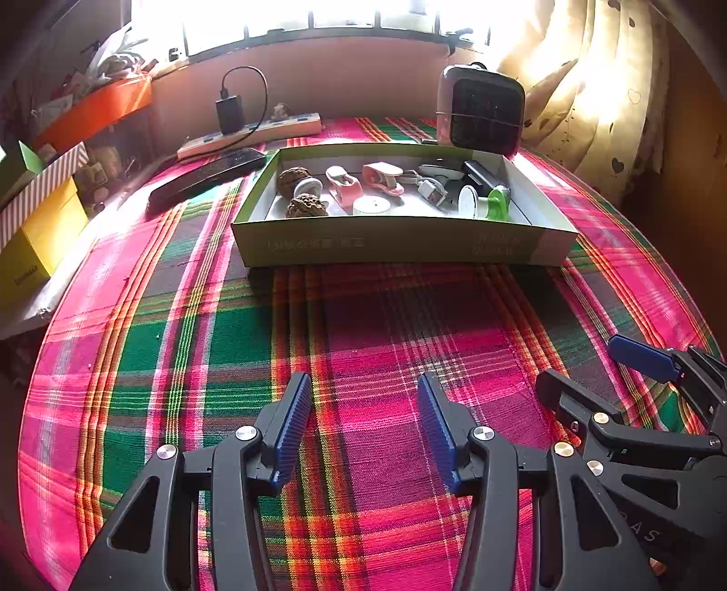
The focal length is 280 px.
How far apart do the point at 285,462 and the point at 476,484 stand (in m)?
0.06

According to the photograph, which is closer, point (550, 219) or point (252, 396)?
point (252, 396)

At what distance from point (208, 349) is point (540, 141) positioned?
78.1 centimetres

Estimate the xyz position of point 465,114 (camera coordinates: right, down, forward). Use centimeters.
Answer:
(12.6, -23.9, 26.8)

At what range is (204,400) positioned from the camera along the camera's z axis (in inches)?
4.72

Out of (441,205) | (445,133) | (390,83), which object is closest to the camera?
(441,205)

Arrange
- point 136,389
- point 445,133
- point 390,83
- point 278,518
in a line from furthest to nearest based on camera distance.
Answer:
point 390,83 → point 445,133 → point 136,389 → point 278,518

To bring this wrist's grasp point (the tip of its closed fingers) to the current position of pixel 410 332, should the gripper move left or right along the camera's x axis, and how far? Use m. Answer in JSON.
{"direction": "right", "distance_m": 0.026}

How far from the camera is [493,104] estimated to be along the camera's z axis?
0.822 ft

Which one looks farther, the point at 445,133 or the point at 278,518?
the point at 445,133

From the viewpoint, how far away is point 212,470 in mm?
58

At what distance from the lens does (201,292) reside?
166mm

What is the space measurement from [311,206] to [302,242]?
3.8 centimetres

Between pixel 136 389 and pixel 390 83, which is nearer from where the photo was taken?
pixel 136 389

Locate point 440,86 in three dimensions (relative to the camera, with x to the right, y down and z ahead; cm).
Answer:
(9.7, -28.0, 26.1)

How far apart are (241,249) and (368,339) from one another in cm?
9.9

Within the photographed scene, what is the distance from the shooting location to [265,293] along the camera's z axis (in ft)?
0.54

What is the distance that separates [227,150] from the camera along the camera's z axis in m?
0.37

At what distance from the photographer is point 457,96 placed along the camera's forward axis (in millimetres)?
254

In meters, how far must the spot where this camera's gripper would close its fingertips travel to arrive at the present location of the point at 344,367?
0.01

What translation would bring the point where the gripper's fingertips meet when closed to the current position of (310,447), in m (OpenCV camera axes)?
(-0.023, 0.025, -0.022)

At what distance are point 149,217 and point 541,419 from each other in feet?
1.30

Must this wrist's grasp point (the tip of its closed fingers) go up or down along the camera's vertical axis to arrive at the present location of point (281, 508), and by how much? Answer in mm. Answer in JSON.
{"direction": "down", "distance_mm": 48}

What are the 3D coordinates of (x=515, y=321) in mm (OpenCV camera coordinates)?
(92, 8, 152)

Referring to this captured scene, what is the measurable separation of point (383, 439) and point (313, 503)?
42 millimetres

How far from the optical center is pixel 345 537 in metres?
0.08

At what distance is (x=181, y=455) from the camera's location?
6.2cm
